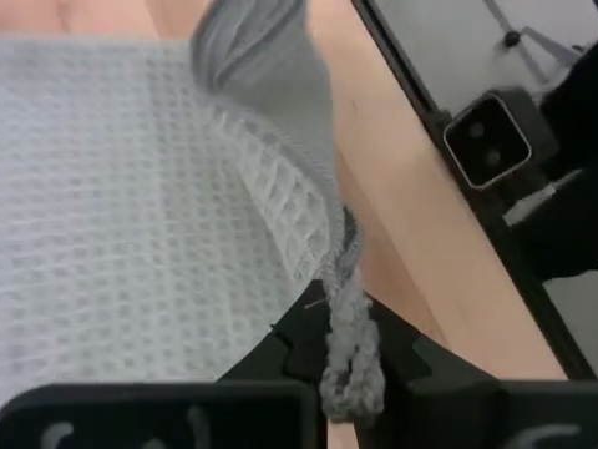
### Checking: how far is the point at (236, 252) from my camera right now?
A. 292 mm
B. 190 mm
B. 190 mm

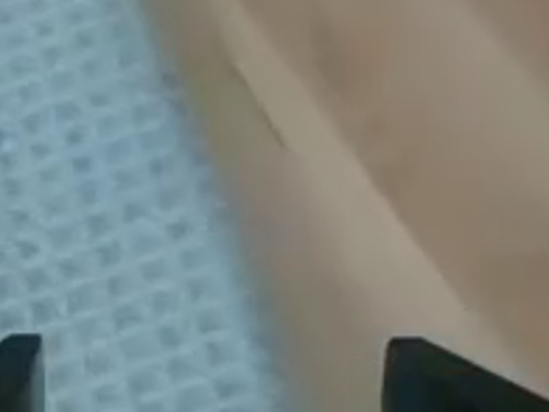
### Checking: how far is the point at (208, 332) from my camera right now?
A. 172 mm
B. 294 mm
A. 172 mm

